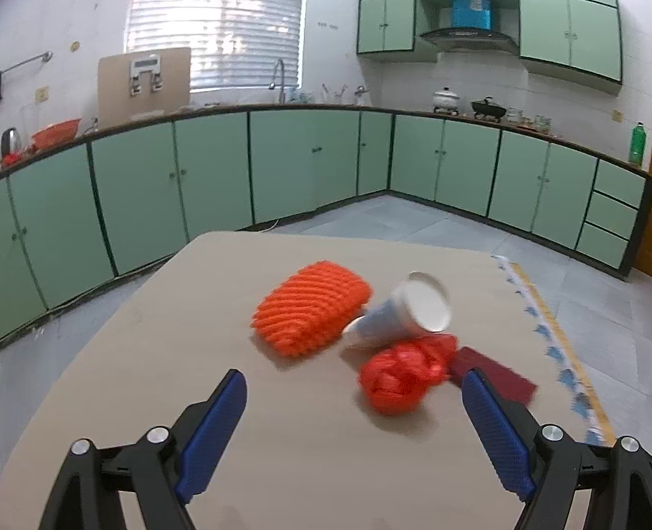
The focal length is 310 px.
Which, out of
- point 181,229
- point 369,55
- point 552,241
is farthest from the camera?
point 369,55

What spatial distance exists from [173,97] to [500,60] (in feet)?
8.043

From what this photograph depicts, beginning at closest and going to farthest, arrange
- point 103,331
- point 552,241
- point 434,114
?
point 103,331, point 552,241, point 434,114

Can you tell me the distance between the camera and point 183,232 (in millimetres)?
1479

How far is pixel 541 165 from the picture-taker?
61.67 inches

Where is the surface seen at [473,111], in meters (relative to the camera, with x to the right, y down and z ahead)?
(1.226, -1.352, 2.172)

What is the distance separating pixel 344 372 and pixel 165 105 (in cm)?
167.2

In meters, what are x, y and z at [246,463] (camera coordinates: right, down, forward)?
(-0.057, 0.132, 0.169)

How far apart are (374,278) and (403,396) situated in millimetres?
204

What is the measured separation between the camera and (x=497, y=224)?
1.962 m

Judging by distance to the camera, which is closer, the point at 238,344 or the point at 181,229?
the point at 238,344

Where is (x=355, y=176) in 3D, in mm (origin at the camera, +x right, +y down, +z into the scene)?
(217, -671, 2240)

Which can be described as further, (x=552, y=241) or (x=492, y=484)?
(x=552, y=241)

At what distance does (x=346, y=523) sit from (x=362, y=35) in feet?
10.293

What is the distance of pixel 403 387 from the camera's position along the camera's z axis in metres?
0.192

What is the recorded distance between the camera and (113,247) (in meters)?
1.215

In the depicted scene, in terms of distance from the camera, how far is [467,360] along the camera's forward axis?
23.7cm

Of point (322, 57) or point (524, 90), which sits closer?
point (524, 90)

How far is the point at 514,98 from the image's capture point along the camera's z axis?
6.190ft

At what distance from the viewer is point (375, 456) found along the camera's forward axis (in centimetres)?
17.4

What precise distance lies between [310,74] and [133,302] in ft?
8.032

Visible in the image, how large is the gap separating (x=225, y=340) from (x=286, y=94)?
2.321 m

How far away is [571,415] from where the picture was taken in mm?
174
